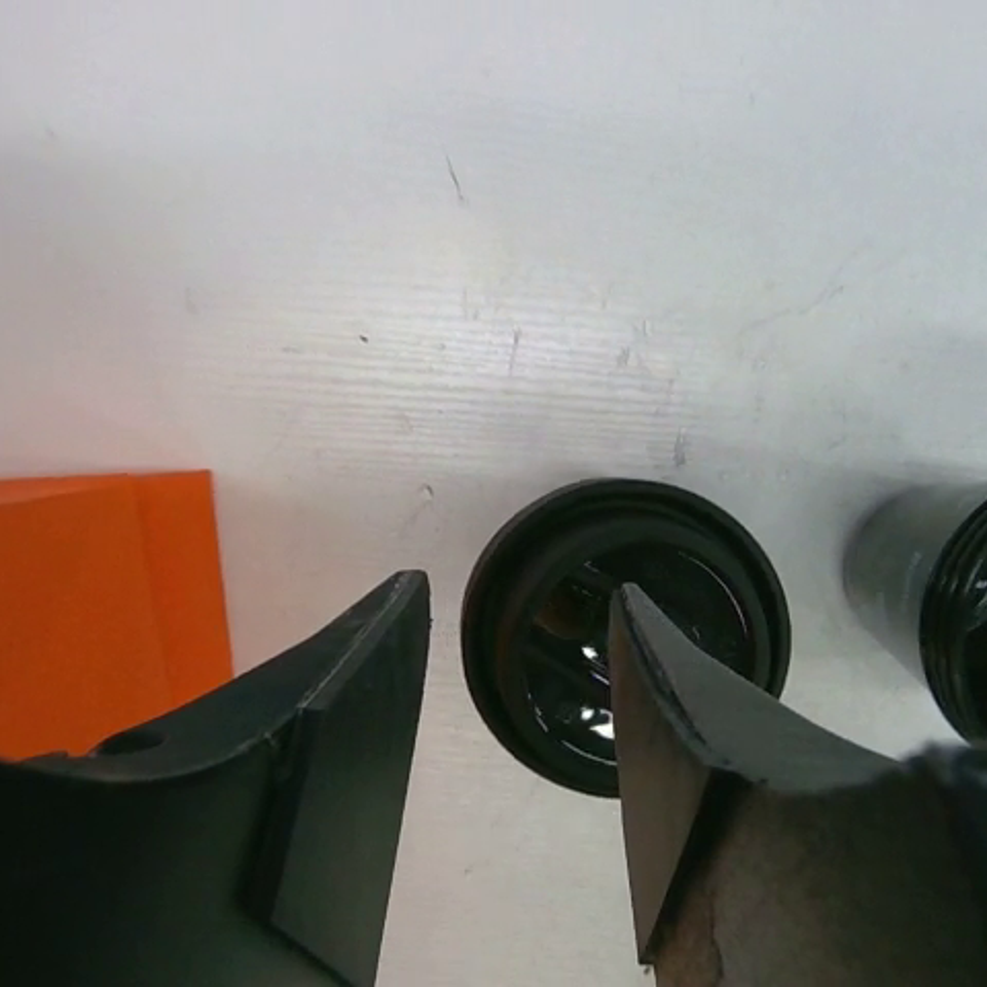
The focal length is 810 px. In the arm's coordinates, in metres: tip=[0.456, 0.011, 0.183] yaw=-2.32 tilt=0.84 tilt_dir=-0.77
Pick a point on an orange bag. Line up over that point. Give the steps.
Orange bag: pixel (60, 611)
Spot straight below the gripper: (520, 560)
Offset right in the picture ≈ -0.117 m
Offset up in the picture ≈ -0.014 m
Picture right, in the arm's axes = (cos(yaw), sin(yaw)) = (cos(-2.32), sin(-2.32)) = (-0.681, -0.732)
Picture up, in the arm's axes = (-sin(yaw), cos(yaw)) = (0.732, -0.681)
Move = offset right × picture right + offset up × picture up = -0.117 × (-0.681, -0.732) + (-0.014) × (0.732, -0.681) = (0.069, 0.095) m
Target = tip + move = (0.456, 0.011) + (0.069, 0.095) = (0.525, 0.106) m
Length of the move = √(0.069² + 0.095²) = 0.117 m
Lined up before moving (within 0.02 m)? 0.117 ≥ 0.02, so no
